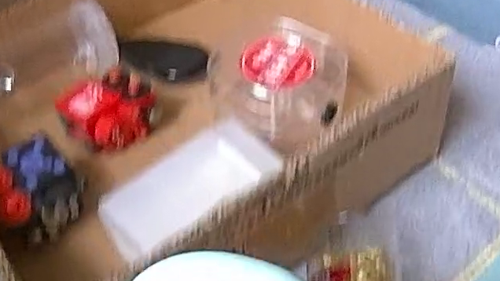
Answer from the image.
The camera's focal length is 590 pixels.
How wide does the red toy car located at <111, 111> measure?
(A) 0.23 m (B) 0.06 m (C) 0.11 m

B

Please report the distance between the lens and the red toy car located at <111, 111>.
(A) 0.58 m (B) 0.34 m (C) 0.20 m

B

